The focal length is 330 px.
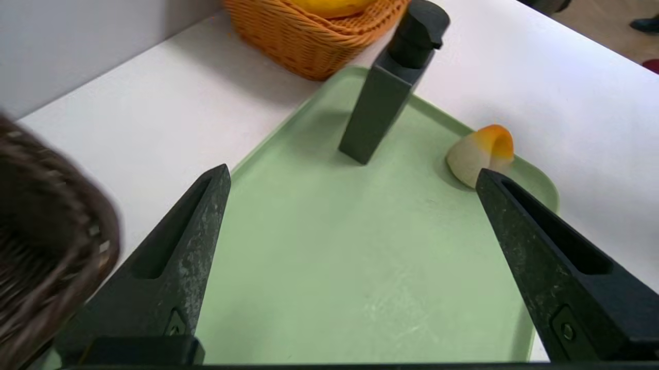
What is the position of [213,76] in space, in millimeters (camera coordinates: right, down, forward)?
(-117, -113, 336)

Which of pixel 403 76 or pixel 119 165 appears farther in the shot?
pixel 119 165

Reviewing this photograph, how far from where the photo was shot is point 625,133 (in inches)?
17.10

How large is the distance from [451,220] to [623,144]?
0.303m

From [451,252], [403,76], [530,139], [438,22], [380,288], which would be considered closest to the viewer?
[438,22]

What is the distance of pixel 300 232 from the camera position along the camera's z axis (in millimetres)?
266

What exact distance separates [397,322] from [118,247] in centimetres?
19.0

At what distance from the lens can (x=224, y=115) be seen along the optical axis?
1.029 feet

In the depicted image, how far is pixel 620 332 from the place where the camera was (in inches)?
2.47

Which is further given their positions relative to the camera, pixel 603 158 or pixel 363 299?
pixel 603 158

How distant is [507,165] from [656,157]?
27.0cm

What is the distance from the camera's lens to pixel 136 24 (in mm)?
306

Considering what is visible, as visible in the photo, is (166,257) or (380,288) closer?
(166,257)

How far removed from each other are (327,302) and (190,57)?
279mm

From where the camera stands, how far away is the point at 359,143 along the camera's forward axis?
29.6 centimetres

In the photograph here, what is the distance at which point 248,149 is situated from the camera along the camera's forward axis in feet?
0.981

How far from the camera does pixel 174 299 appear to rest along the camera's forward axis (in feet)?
0.246

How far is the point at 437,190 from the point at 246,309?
0.201m

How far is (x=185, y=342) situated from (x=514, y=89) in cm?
49.0

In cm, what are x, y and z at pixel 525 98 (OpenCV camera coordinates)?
(25.7, -11.6, 43.0)

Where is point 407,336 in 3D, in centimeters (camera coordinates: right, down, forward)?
(5.7, 10.9, 24.1)

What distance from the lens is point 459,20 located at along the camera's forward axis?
500 mm

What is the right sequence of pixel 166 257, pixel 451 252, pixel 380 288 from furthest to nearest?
pixel 451 252 > pixel 380 288 > pixel 166 257
